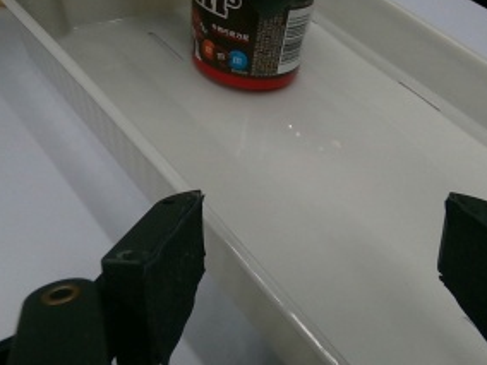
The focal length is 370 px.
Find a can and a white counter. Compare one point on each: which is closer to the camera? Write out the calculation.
Can: pixel (254, 33), depth ≈ 18.6 cm
White counter: pixel (0, 179), depth ≈ 15.2 cm
Compare the depths: 15.2 < 18.6
Closer to the camera: white counter
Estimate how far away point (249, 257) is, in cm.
11.0
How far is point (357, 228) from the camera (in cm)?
17.0
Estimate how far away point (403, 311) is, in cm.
14.9
